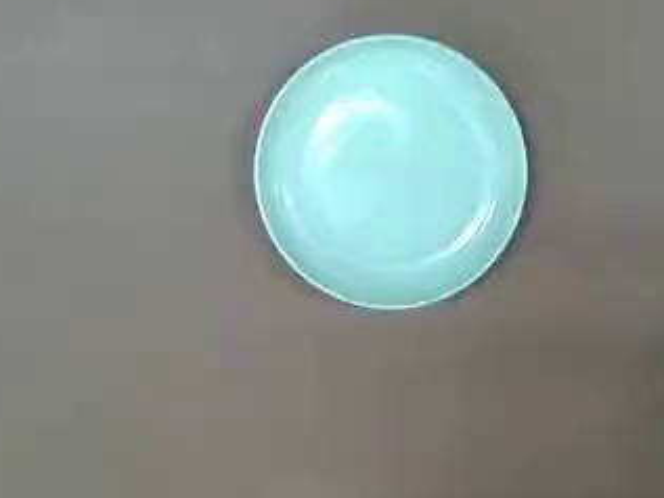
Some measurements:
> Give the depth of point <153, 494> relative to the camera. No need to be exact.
675 mm.
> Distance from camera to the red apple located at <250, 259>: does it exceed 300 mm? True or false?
Can't see any red apple.
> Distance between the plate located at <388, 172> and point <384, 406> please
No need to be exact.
187 mm.
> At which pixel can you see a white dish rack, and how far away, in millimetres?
No white dish rack in this image.
